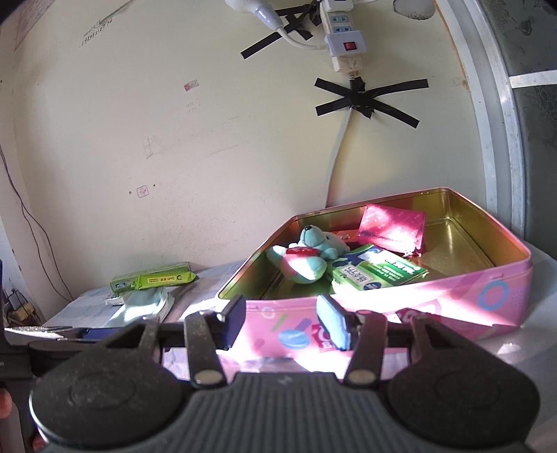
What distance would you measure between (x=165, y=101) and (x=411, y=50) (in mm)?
505

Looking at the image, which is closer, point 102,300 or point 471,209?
point 471,209

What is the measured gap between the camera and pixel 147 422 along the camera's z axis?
1.40 inches

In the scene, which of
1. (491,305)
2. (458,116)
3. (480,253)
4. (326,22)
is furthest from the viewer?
(458,116)

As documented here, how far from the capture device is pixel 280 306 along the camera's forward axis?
209mm

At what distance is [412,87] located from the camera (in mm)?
387

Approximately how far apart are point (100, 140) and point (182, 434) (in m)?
0.68

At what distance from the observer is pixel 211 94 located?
0.43m

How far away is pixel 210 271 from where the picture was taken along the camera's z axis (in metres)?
0.52

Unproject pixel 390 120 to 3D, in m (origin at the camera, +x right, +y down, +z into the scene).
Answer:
(0.194, -0.218, 0.418)

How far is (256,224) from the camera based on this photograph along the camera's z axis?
519 millimetres

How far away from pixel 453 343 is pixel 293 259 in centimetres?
29.0

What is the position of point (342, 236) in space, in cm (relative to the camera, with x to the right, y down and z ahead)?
(9.9, -0.4, 44.3)

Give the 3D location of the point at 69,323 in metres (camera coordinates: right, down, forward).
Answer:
(-0.513, 0.203, 0.432)

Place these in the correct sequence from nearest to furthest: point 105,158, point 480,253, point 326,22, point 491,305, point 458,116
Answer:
point 491,305, point 480,253, point 326,22, point 458,116, point 105,158

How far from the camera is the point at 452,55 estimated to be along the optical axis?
0.34m

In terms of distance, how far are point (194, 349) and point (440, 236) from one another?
412 millimetres

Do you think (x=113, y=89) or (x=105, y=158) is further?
(x=105, y=158)

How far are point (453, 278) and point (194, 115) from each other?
0.50 m

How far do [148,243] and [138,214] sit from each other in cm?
7.4

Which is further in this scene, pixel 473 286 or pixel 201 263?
pixel 201 263

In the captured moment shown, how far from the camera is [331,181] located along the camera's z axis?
0.47 meters

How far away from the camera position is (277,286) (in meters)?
0.38
